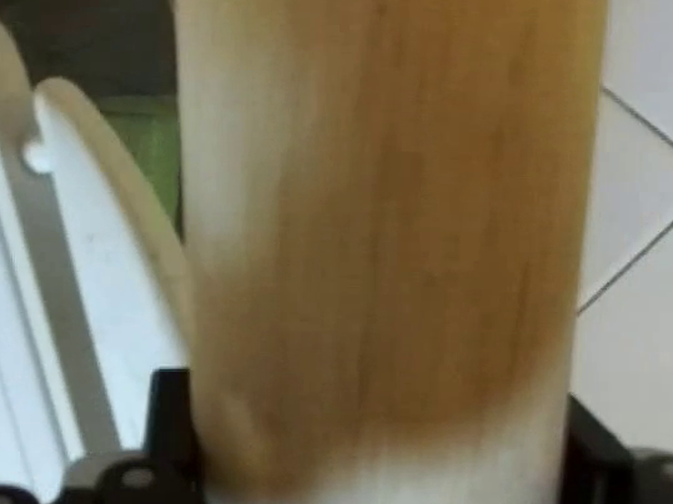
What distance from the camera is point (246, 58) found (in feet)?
0.376

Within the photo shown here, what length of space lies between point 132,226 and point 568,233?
9.9 centimetres

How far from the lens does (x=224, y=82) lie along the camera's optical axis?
0.384ft

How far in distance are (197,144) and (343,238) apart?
2.4 cm

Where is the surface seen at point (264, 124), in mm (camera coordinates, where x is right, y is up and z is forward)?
(-9, 16, 116)

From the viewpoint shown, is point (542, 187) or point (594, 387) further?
point (594, 387)

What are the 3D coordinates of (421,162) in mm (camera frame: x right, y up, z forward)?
(10, 11, 116)

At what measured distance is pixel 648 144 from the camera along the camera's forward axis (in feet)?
1.141

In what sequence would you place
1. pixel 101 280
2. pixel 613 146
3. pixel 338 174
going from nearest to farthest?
pixel 338 174 → pixel 101 280 → pixel 613 146

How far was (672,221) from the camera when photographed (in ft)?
1.149

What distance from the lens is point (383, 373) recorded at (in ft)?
0.408

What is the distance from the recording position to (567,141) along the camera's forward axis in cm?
12.0

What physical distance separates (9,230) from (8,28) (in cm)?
5.3

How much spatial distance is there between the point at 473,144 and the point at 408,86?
0.011m

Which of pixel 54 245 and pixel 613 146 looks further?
pixel 613 146

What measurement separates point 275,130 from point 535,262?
38 mm

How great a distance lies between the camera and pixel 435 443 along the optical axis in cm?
12.9

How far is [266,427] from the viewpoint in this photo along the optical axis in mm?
129

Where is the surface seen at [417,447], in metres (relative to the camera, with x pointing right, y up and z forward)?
(0.011, -0.027, 0.129)

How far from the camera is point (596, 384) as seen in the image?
1.205 feet

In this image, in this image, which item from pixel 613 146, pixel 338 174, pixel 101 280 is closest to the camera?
pixel 338 174

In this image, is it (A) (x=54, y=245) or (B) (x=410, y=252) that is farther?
(A) (x=54, y=245)

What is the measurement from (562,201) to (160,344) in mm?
98
